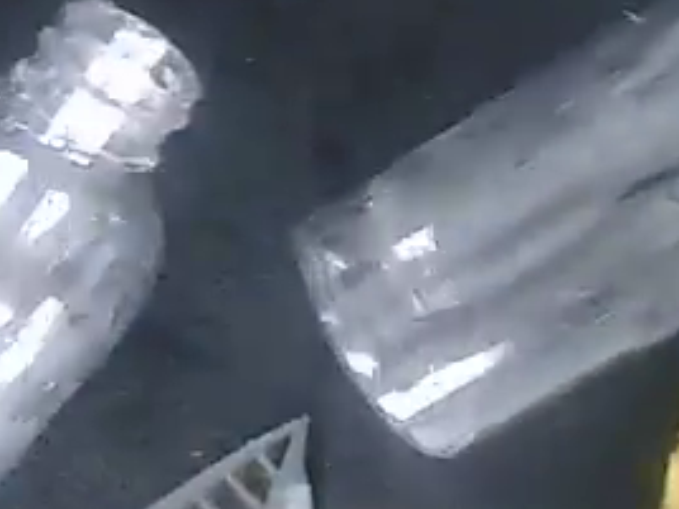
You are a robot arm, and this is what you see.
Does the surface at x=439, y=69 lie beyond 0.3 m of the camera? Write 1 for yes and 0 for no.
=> 0
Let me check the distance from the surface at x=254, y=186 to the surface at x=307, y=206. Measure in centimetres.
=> 0.9 cm
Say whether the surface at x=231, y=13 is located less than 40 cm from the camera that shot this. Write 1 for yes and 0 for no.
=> 1
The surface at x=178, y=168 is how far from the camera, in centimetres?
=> 18.5 cm
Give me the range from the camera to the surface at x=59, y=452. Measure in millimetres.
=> 212 mm
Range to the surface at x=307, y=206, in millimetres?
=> 188 mm
